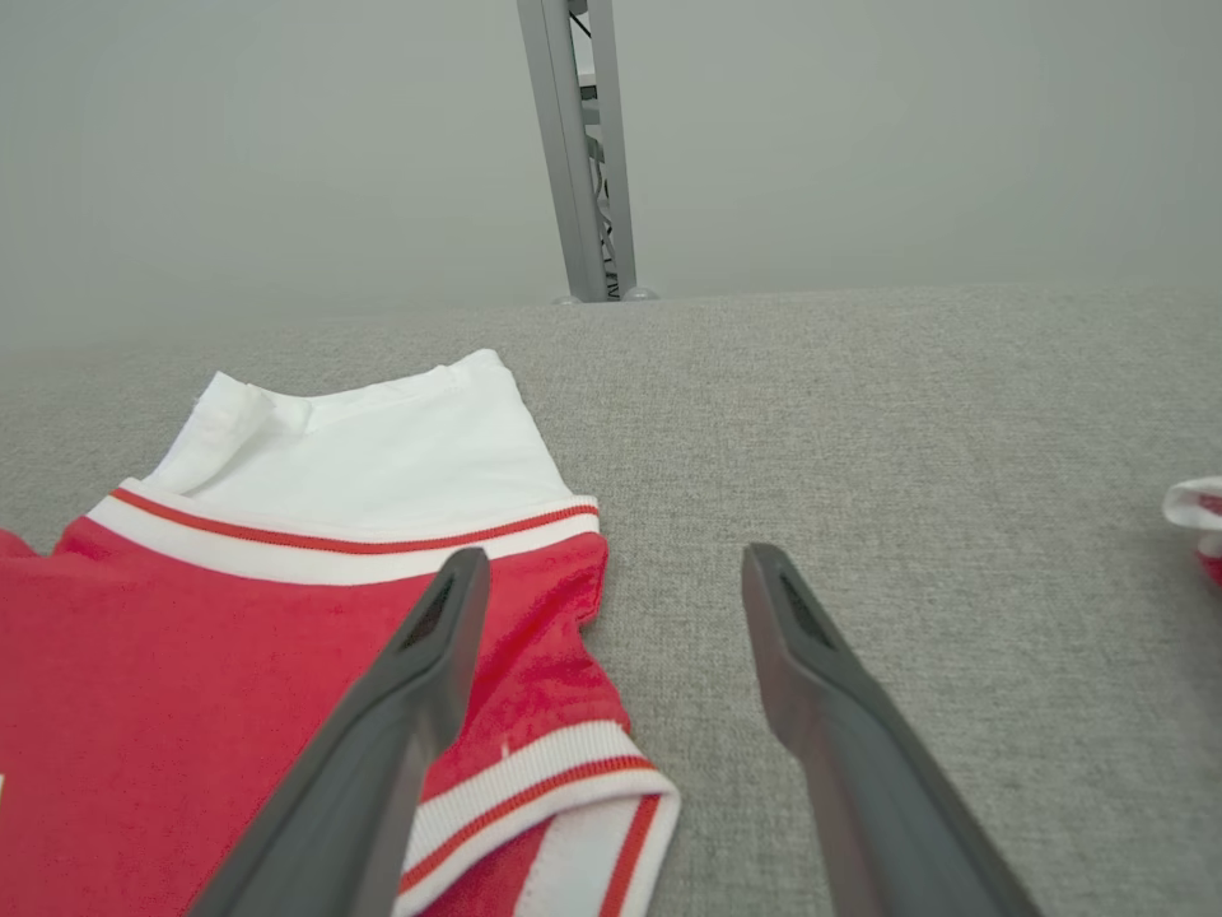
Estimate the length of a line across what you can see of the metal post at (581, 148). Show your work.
Physical size ≈ 6.5 cm
Edge pixels: (545, 153), (623, 144)
Apparent size = √((623 − 545)² + (153 − 144)²) = 79 px
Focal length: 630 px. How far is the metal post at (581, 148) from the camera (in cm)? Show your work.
Distance from the camera = focal length × physical size ÷ apparent size = 630 × 6.5 ÷ 79 = 51.8 cm
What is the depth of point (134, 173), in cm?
57.1
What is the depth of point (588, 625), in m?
0.158
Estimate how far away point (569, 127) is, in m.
0.517
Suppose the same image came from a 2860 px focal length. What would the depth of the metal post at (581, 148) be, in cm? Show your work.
Distance from the camera = focal length × physical size ÷ apparent size = 2860 × 6.5 ÷ 79 = 235.3 cm
